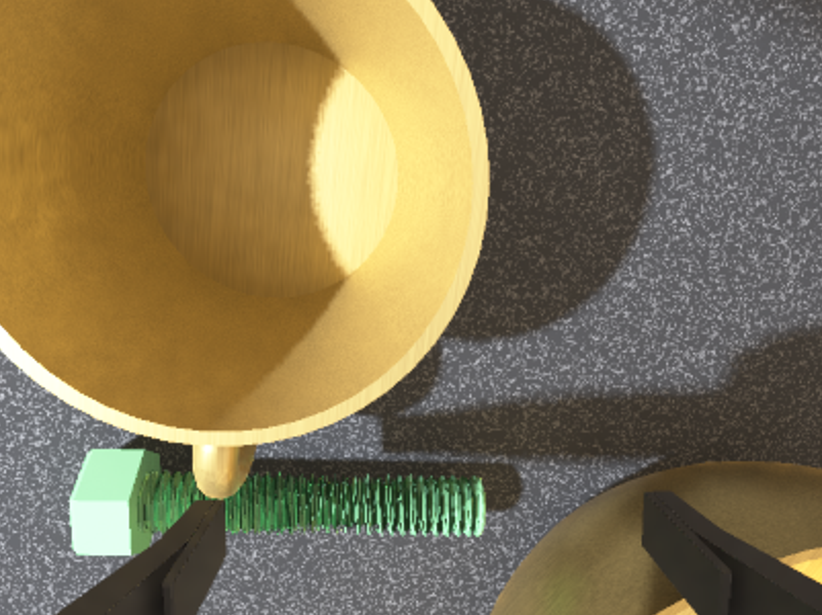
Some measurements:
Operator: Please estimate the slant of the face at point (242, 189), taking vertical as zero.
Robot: 90 degrees.
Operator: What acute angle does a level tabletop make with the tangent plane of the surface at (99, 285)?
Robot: 85 degrees.
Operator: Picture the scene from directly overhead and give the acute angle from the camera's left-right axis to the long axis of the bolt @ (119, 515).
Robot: 4 degrees.
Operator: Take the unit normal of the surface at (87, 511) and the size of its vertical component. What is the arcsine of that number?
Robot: 89 degrees.
